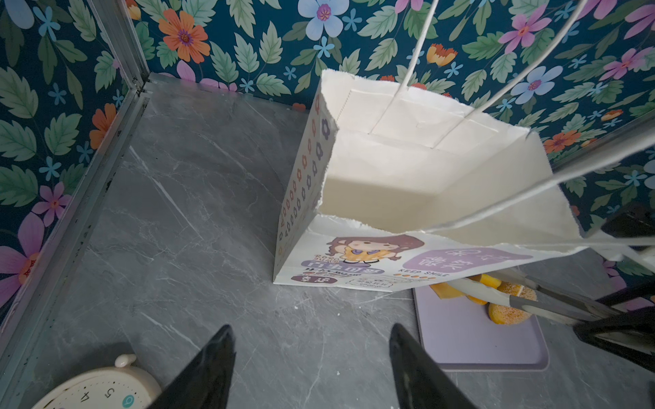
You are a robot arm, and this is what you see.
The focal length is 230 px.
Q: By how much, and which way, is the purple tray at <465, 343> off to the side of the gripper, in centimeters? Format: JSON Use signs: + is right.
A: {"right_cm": 26.7}
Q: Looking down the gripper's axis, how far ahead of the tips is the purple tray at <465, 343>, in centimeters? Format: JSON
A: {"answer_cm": 19.2}
